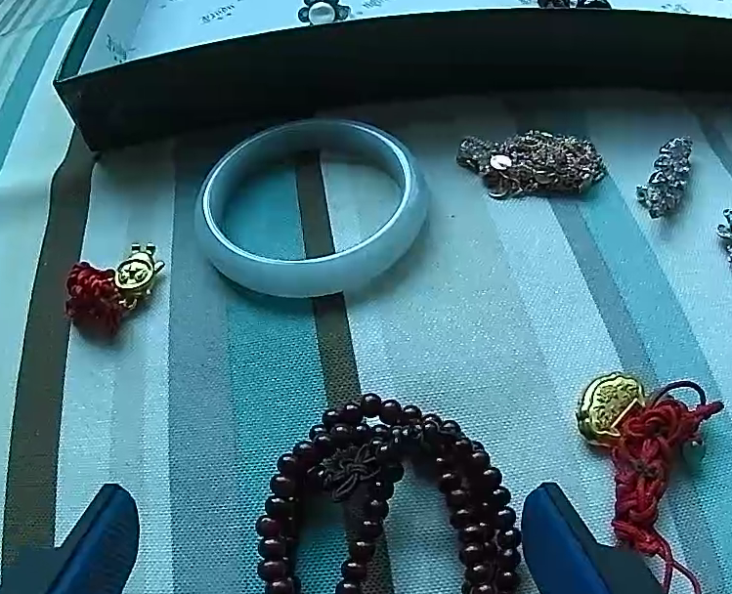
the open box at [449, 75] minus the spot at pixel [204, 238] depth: 3.5 cm
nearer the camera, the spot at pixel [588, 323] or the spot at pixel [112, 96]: the spot at pixel [588, 323]
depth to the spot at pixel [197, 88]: 19.7 cm
